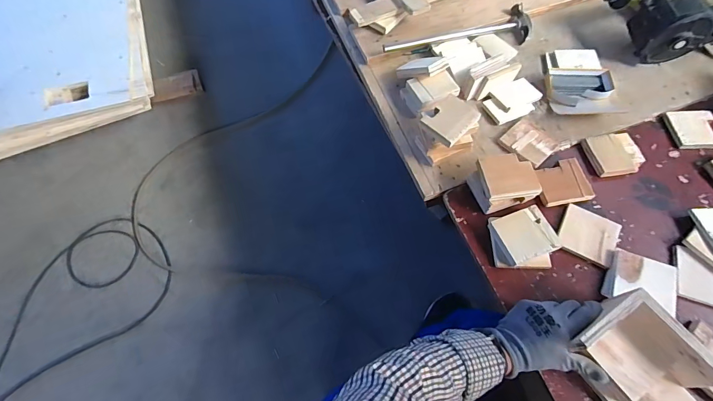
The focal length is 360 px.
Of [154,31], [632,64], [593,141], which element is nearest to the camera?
[593,141]

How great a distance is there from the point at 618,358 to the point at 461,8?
78.0 centimetres

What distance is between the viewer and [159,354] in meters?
1.127

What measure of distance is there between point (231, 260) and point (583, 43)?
122.7cm

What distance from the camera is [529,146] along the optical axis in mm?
700

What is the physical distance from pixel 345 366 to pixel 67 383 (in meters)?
0.854

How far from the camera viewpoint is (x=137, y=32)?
138.2 cm

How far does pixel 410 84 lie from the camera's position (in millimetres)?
742

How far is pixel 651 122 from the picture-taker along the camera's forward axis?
0.716m

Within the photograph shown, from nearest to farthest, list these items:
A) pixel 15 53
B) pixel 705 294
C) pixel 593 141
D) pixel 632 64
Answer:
pixel 705 294 < pixel 593 141 < pixel 632 64 < pixel 15 53

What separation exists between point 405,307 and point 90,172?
1278 mm

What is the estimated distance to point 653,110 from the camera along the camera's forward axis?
0.741 meters

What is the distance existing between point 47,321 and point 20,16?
1.158m

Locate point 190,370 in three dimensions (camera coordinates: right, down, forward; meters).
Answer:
(-0.508, 0.519, 1.095)

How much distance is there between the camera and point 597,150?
0.691 meters

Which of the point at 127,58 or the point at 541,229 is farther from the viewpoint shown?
the point at 127,58

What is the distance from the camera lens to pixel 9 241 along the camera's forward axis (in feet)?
4.057

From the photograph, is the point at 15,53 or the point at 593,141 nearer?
the point at 593,141

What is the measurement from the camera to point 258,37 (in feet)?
5.453

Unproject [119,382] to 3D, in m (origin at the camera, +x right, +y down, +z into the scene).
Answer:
(-0.728, 0.560, 1.099)

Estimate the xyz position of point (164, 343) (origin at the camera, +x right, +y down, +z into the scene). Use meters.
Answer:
(-0.614, 0.456, 1.142)

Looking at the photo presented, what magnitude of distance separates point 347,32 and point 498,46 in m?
0.347

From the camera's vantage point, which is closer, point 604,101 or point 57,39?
point 604,101
